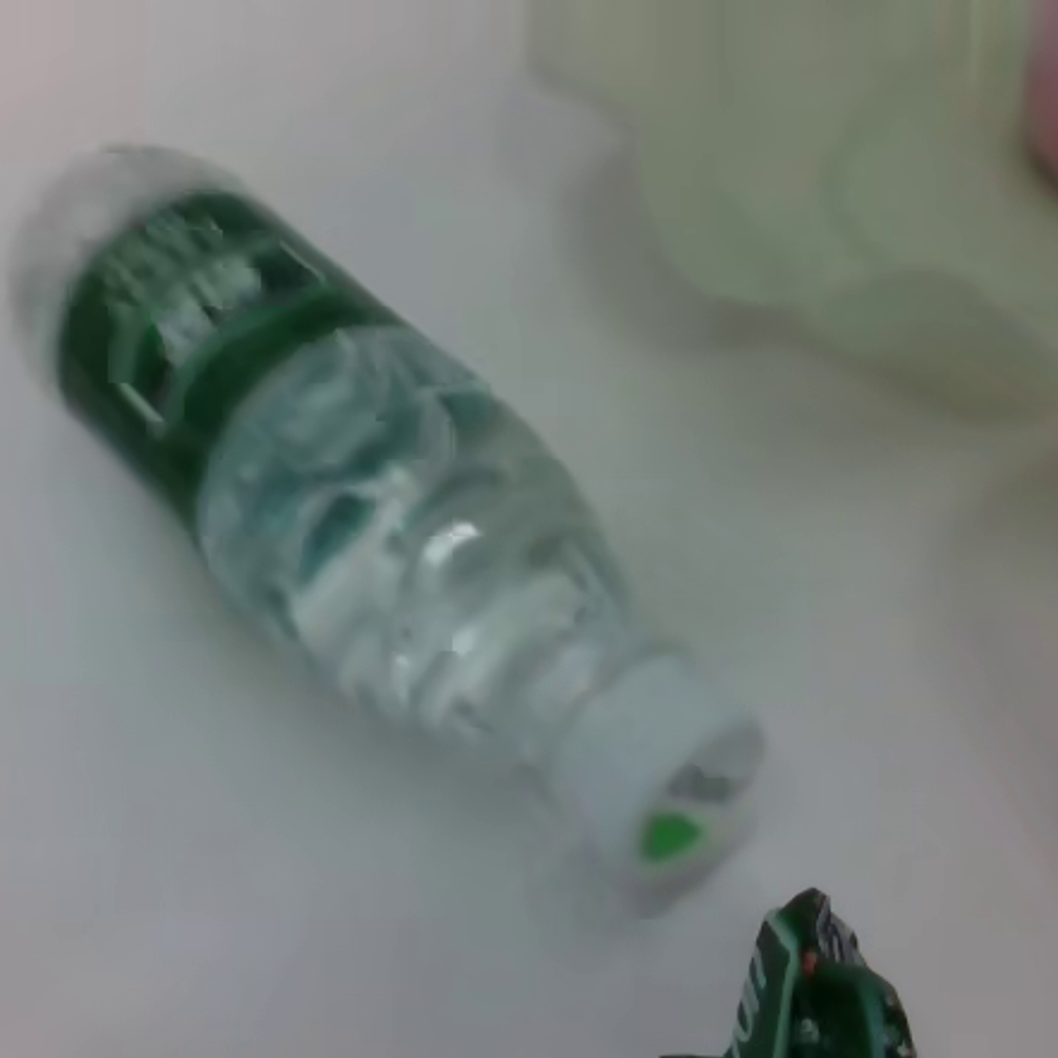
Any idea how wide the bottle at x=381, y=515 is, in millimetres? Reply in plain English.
About 56 mm across.
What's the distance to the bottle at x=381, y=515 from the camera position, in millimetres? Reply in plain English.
I'd say 233 mm.
